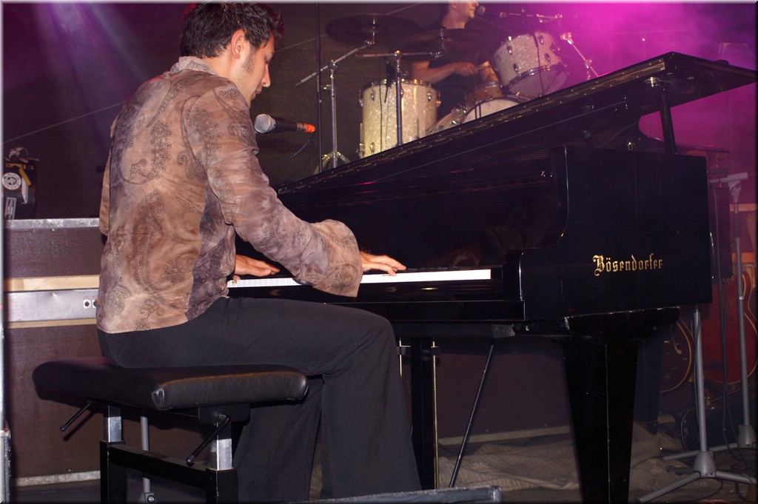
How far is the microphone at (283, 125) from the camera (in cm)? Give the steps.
Opposite edges: (253, 127), (314, 125)
Actual size across the view ≈ 15.5 cm
Size in the image = √((314 − 253)² + (127 − 125)²) = 61 px
Focal length ≈ 1090 px
Distance from the camera = focal length × actual size ÷ size in the image = 1090 × 15.5 ÷ 61 = 277.0 cm
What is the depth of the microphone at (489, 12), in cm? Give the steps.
Opposite edges: (475, 10), (508, 12)
Actual size across the view ≈ 17.6 cm
Size in the image = √((508 − 475)² + (12 − 10)²) = 33 px
Distance from the camera = focal length × actual size ÷ size in the image = 1090 × 17.6 ÷ 33 = 581.3 cm
